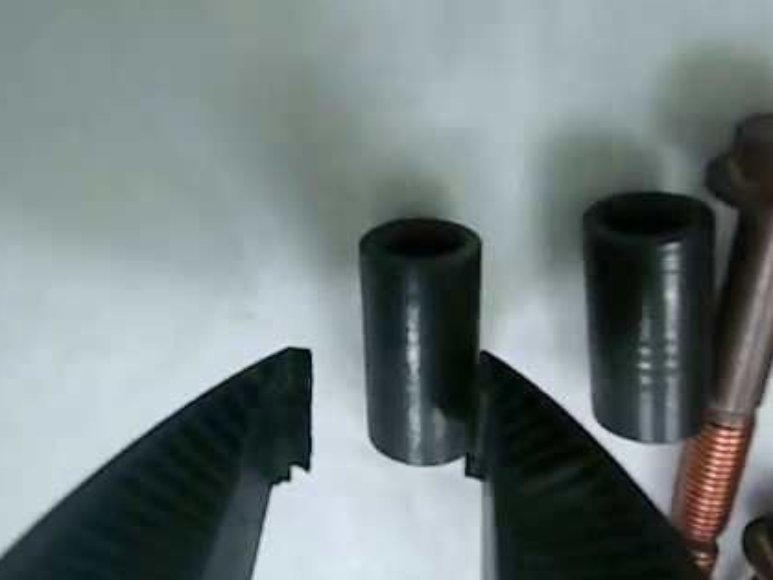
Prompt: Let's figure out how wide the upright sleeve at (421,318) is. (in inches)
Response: About 0.7 in

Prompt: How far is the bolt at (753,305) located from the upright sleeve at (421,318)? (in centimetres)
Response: About 4.9 cm

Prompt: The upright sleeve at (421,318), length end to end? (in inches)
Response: About 1.5 in

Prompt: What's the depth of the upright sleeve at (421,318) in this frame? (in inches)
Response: About 4.6 in

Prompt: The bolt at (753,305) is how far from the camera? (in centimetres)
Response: About 12.1 cm

